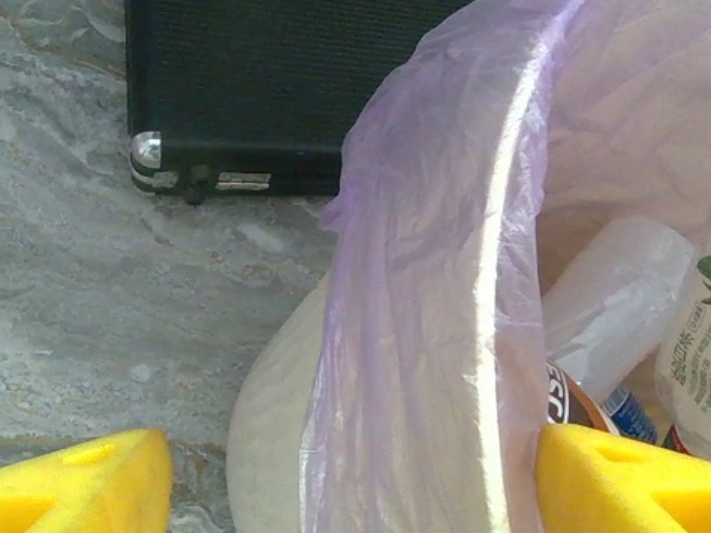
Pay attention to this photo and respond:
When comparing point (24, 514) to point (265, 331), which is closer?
point (24, 514)

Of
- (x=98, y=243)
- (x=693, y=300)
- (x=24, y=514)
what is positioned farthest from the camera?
(x=98, y=243)

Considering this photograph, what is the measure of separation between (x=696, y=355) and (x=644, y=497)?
0.22m

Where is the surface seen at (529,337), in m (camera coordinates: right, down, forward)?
(0.026, 0.010, 0.088)

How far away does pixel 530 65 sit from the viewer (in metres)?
0.10

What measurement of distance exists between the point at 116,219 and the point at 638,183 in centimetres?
29.1

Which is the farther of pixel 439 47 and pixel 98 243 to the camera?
pixel 98 243

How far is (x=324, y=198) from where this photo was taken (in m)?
0.42

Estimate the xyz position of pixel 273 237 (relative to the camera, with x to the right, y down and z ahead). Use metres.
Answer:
(-0.055, -0.020, 0.395)

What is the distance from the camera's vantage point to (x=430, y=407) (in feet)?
0.28

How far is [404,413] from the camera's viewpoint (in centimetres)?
9.1

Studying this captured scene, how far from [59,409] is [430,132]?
0.967 ft

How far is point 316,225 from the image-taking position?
0.41 meters

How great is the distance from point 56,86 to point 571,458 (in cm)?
39.1

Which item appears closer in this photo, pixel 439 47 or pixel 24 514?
pixel 24 514

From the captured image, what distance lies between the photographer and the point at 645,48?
185mm

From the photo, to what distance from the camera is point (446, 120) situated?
104 millimetres

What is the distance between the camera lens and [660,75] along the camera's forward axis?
20.1 centimetres

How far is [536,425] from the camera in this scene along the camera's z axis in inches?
3.64

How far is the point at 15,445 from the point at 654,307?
323 millimetres

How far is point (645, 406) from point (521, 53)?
23.6 cm

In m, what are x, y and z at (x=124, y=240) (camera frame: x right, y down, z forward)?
(-0.142, -0.016, 0.358)

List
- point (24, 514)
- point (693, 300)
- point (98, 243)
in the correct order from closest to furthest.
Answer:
point (24, 514) → point (693, 300) → point (98, 243)
